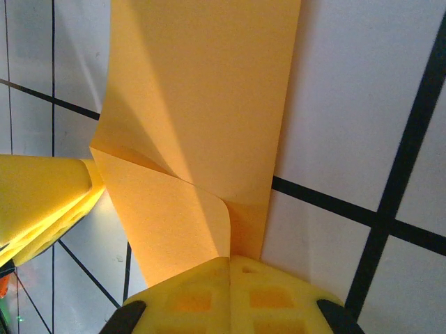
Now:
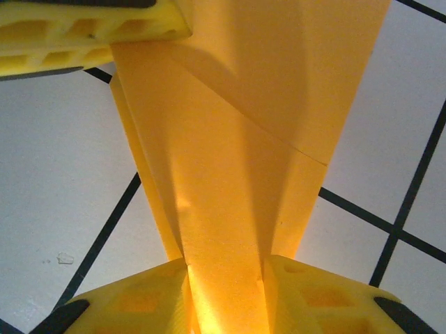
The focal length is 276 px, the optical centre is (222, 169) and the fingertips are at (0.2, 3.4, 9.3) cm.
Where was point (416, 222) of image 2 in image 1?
[413, 208]
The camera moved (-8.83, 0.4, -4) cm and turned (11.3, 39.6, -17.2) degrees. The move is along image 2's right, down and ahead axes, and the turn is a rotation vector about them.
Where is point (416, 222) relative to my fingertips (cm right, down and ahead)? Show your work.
In image 1: (413, 208)
Lens distortion: small
Without the rotation = (413, 208) rotated by (-11.3, -39.6, 17.2) degrees = (179, 278)
Parallax in x = 179 - 416 = -237 px
Pixels from centre = 179 - 222 = -43 px
Depth = (focal length * move right - pixels from centre * move ahead) / parallax = (276 * (-8.83) - (-43) * (-4)) / (-237) = (-2437.08 - 172) / (-237) = -2609.08 / (-237) = 11.0 cm
Right of the camera = (x - centre x) * depth / focal length = (416 - 222) * 11.0 / 276 = 7.7 cm
Down from the camera = (y - centre y) * depth / focal length = (222 - 169) * 11.0 / 276 = 2.1 cm
Offset = (right, down, depth) - fingertips = (7.7, 2.1, 11.0) - (0.2, 3.4, 9.3) = (7.5, -1.3, 1.7) cm
Would the fingertips close on that exact spot? no
